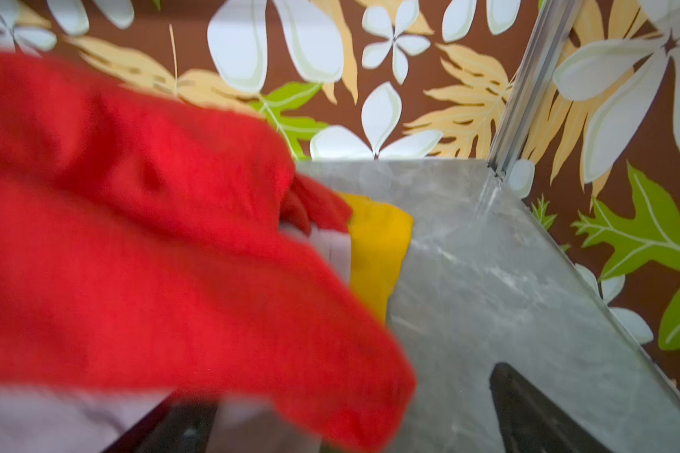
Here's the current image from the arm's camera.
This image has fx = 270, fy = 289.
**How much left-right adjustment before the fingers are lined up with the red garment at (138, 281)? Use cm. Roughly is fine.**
5cm to the left

